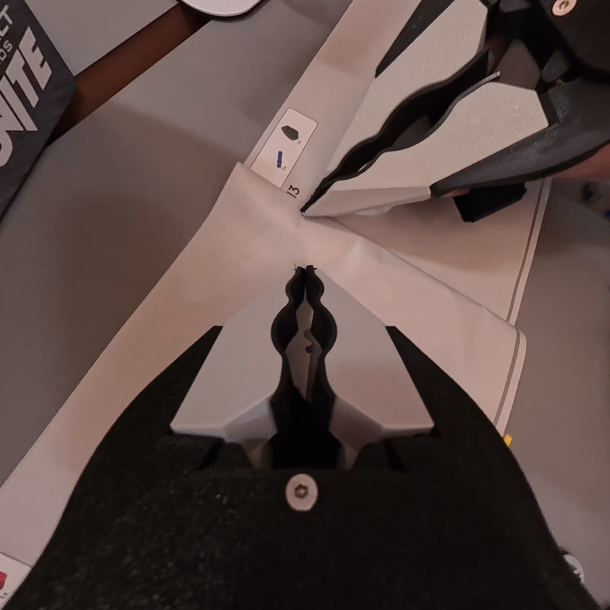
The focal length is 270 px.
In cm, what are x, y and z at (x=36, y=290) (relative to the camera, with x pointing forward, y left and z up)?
(12.4, 12.3, 0.7)

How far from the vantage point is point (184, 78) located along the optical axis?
160 mm

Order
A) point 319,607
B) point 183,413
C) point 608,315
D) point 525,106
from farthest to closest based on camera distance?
point 608,315
point 525,106
point 183,413
point 319,607

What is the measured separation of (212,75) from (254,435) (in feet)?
0.664

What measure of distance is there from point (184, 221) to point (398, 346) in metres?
0.125

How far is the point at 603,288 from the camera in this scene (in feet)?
0.647

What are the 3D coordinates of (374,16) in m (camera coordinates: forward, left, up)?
(0.198, -0.051, 0.212)

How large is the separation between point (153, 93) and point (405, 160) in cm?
14.8

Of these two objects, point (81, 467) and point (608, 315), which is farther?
point (608, 315)

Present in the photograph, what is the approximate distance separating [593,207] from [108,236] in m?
0.335

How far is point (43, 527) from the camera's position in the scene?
0.108m

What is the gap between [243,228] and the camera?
140 mm

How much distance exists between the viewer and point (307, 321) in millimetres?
141

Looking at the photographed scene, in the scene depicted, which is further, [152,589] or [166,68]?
[166,68]

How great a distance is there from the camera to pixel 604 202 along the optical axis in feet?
0.704

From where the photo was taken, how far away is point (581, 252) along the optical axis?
0.655 feet

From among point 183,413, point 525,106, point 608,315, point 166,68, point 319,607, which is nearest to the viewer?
point 319,607

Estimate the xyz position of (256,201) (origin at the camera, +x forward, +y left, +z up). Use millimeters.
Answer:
(140, 25, 54)

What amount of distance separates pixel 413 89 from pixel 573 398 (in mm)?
206

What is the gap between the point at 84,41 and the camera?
0.152 metres

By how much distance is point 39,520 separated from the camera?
108 mm

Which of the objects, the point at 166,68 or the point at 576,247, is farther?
the point at 576,247

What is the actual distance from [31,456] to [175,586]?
11.9cm
